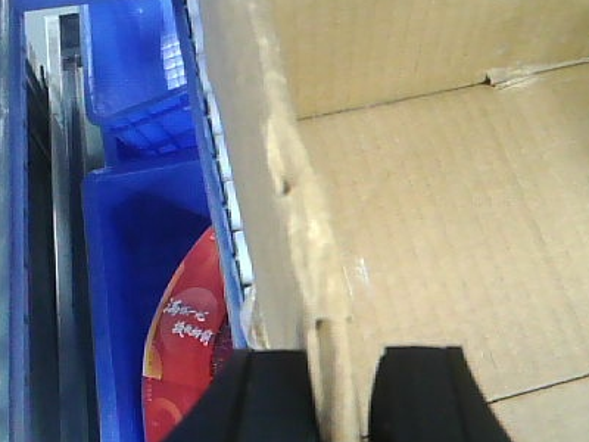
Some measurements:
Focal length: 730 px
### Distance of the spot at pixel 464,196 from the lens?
Estimated at 33.5 cm.

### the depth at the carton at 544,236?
The depth is 31.8 cm.

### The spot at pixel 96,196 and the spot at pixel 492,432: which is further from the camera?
The spot at pixel 96,196, I'd say.

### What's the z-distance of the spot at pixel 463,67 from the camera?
I'd say 32.7 cm.

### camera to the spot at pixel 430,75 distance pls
I'd say 32.9 cm.

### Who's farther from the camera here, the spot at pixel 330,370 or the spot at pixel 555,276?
The spot at pixel 555,276 is further away.

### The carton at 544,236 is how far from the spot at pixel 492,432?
~24.7 cm

